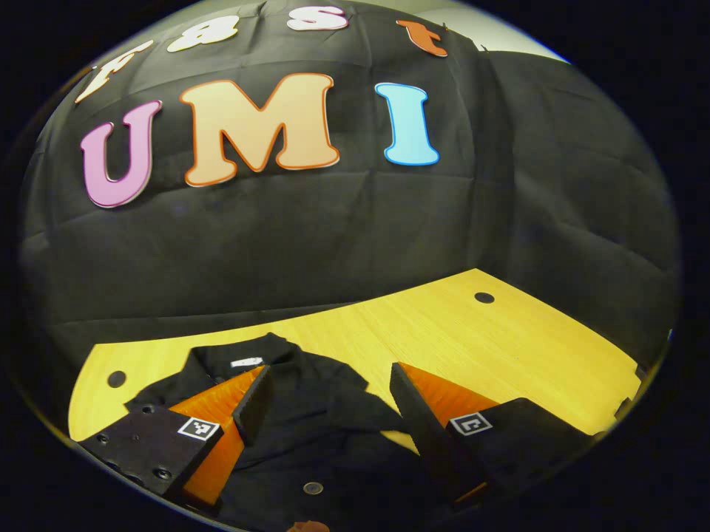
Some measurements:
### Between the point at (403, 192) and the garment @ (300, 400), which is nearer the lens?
the garment @ (300, 400)

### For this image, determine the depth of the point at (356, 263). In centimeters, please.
58.7 cm

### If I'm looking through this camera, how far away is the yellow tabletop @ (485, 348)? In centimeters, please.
35.4 cm

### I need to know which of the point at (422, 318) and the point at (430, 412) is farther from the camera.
the point at (422, 318)

